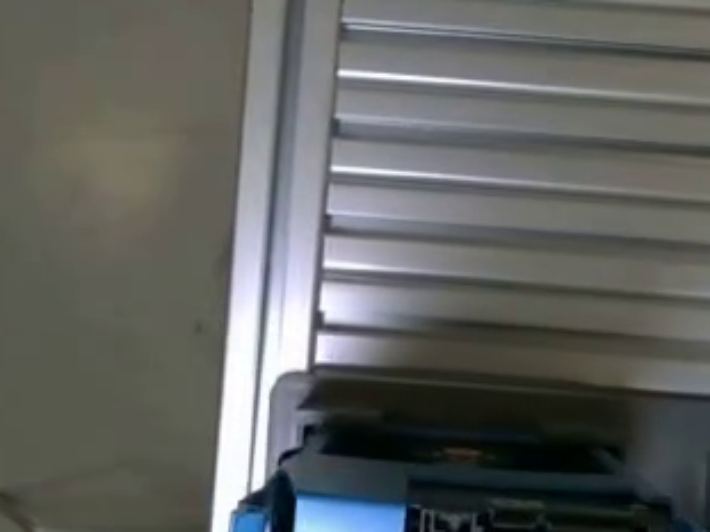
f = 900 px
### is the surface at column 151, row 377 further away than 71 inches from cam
No

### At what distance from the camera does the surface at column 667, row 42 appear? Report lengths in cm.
~37.1 centimeters

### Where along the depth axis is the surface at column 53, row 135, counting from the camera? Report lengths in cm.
~126.8 centimeters

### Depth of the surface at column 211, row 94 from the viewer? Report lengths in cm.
~125.1 centimeters

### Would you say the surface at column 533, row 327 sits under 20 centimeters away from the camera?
No

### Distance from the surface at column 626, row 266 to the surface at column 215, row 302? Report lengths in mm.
~912 millimeters

